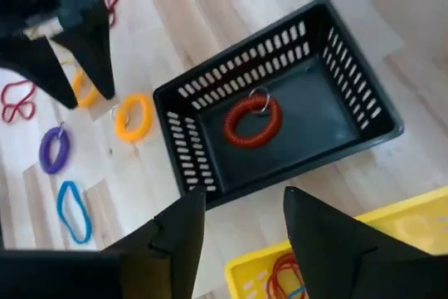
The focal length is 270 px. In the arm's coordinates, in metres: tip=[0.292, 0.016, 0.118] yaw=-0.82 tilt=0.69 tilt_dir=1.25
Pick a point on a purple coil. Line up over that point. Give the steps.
Purple coil: pixel (57, 134)
Where the gripper would land: (289, 206)
Offset right in the picture: about -0.281 m
Offset up in the picture: about 0.091 m
Picture right, in the arm's axes = (cos(yaw), sin(yaw)) = (cos(-0.82), sin(-0.82)) = (0.682, -0.731)
Picture up, in the arm's axes = (-sin(yaw), cos(yaw)) = (0.731, 0.682)
Move = offset right * picture right + offset up * picture up = -0.281 * (0.682, -0.731) + 0.091 * (0.731, 0.682) = (-0.125, 0.267) m
New position = tip + move = (0.292, 0.016) + (-0.125, 0.267) = (0.167, 0.283) m
Distance to move = sqrt((-0.125)^2 + 0.267^2) = 0.295 m
Lined up before the move (within 0.02 m)? 0.295 >= 0.02, so no
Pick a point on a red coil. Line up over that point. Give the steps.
Red coil: pixel (253, 103)
Where the gripper would land: (289, 206)
Offset right in the picture: about -0.025 m
Offset up in the picture: about 0.092 m
Picture right, in the arm's axes = (cos(yaw), sin(yaw)) = (cos(-0.82), sin(-0.82)) = (0.682, -0.731)
Picture up, in the arm's axes = (-sin(yaw), cos(yaw)) = (0.731, 0.682)
Move = offset right * picture right + offset up * picture up = -0.025 * (0.682, -0.731) + 0.092 * (0.731, 0.682) = (0.050, 0.081) m
New position = tip + move = (0.292, 0.016) + (0.050, 0.081) = (0.342, 0.097) m
Distance to move = sqrt(0.050^2 + 0.081^2) = 0.095 m
Lined up before the move (within 0.02 m)? 0.095 >= 0.02, so no
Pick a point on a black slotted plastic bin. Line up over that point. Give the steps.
Black slotted plastic bin: pixel (300, 58)
Where the gripper would land: (289, 206)
Offset right in the picture: about 0.019 m
Offset up in the picture: about 0.126 m
Picture right, in the arm's axes = (cos(yaw), sin(yaw)) = (cos(-0.82), sin(-0.82)) = (0.682, -0.731)
Picture up, in the arm's axes = (-sin(yaw), cos(yaw)) = (0.731, 0.682)
Move = offset right * picture right + offset up * picture up = 0.019 * (0.682, -0.731) + 0.126 * (0.731, 0.682) = (0.105, 0.072) m
New position = tip + move = (0.292, 0.016) + (0.105, 0.072) = (0.397, 0.088) m
Distance to move = sqrt(0.105^2 + 0.072^2) = 0.127 m
Lined up before the move (within 0.02 m)? 0.127 >= 0.02, so no
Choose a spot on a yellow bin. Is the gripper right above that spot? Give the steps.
Yellow bin: pixel (435, 220)
Where the gripper would land: (289, 206)
Offset right in the picture: about 0.099 m
Offset up in the picture: about -0.011 m
Picture right, in the arm's axes = (cos(yaw), sin(yaw)) = (cos(-0.82), sin(-0.82)) = (0.682, -0.731)
Picture up, in the arm's axes = (-sin(yaw), cos(yaw)) = (0.731, 0.682)
Move = offset right * picture right + offset up * picture up = 0.099 * (0.682, -0.731) + (-0.011) * (0.731, 0.682) = (0.059, -0.080) m
New position = tip + move = (0.292, 0.016) + (0.059, -0.080) = (0.351, -0.064) m
Distance to move = sqrt(0.059^2 + (-0.080)^2) = 0.099 m
Lined up (within 0.02 m)? 0.099 >= 0.02, so no
